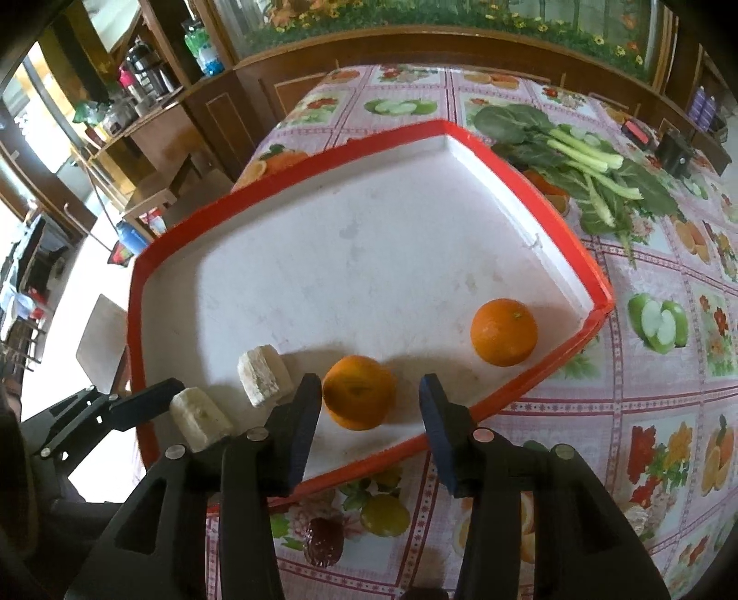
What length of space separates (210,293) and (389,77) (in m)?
0.372

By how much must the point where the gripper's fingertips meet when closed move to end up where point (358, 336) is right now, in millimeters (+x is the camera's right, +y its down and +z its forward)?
(-6, -20, 29)

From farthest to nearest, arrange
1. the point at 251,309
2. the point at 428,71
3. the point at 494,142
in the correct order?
the point at 428,71
the point at 494,142
the point at 251,309

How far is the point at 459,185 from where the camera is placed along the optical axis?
0.199 m

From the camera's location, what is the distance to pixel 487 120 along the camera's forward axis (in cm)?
22.6

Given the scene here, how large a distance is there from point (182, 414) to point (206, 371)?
4.1 cm

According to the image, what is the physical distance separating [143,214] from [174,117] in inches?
19.54

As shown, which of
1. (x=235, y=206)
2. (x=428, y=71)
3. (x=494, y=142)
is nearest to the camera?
(x=235, y=206)

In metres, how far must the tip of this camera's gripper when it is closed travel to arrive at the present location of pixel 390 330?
0.039

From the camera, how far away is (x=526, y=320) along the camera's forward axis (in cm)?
12.1

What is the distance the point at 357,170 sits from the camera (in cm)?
21.1

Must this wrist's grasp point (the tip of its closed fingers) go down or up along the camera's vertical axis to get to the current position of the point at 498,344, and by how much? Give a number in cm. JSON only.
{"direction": "up", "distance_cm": 1.9}

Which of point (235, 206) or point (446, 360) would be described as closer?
point (446, 360)

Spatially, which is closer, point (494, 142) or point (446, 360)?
point (446, 360)

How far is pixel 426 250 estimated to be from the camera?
0.177 m

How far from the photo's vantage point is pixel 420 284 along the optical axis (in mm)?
167

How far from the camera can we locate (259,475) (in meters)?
0.061

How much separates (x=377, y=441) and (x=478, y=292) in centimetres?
10.2

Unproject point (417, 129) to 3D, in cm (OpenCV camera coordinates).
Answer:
(4.2, -14.8, 20.1)

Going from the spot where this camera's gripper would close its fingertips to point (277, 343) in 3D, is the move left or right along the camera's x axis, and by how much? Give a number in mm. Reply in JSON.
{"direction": "left", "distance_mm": 54}

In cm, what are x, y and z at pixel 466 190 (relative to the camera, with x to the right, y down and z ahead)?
(7.7, -9.1, 19.6)

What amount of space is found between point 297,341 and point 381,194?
0.124 m

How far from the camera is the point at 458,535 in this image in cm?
11.1

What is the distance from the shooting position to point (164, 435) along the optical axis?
13.6 centimetres

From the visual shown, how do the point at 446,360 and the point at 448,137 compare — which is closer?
the point at 446,360

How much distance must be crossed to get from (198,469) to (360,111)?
1.145ft

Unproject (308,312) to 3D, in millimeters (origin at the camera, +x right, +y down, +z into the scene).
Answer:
(-35, 3, 168)
